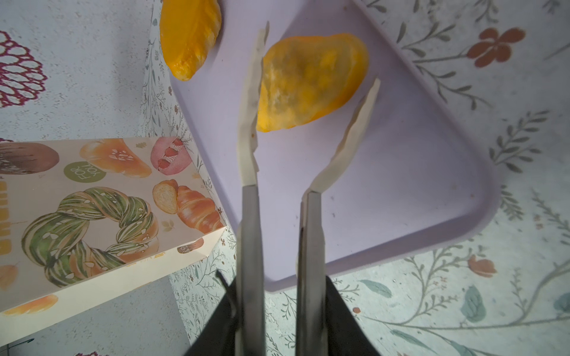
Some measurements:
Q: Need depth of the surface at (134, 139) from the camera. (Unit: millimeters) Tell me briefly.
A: Approximately 346 mm.
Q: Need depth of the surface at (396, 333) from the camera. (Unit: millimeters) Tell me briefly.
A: Approximately 164 mm.
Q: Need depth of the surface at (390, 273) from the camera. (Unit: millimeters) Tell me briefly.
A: Approximately 159 mm.
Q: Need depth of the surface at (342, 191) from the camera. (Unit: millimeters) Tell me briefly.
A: Approximately 172 mm.
